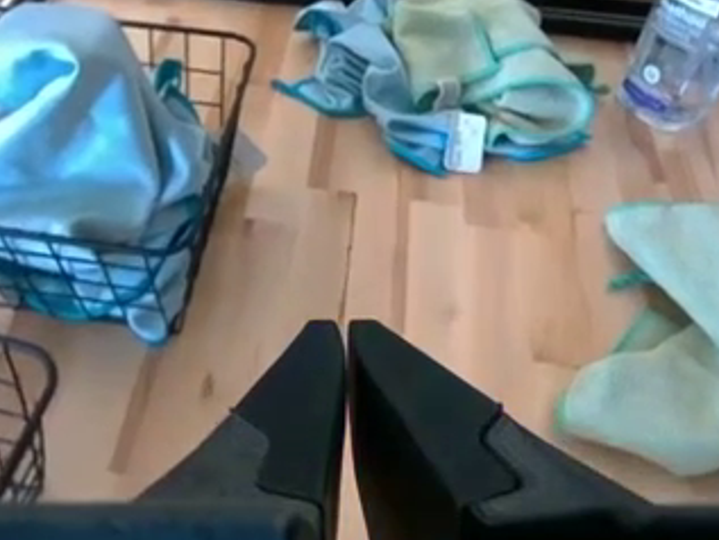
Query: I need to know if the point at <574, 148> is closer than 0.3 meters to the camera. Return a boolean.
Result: false
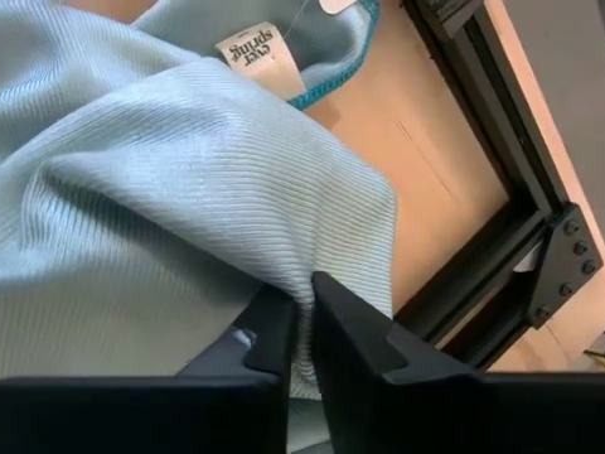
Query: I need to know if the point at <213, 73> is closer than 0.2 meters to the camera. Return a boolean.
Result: true
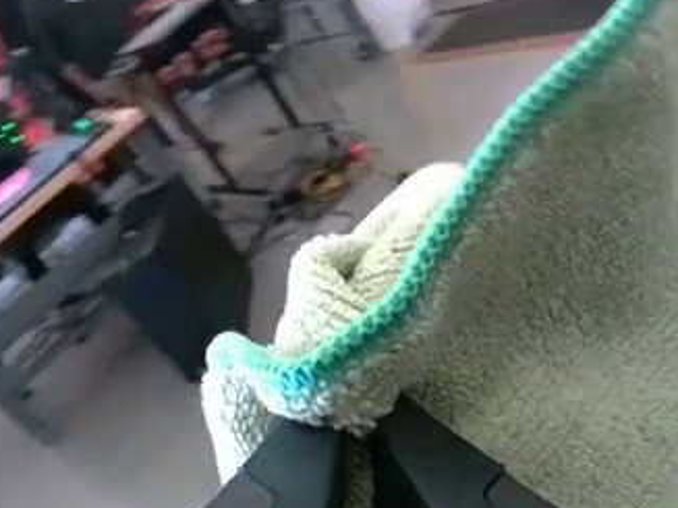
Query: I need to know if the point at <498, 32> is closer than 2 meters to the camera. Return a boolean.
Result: false
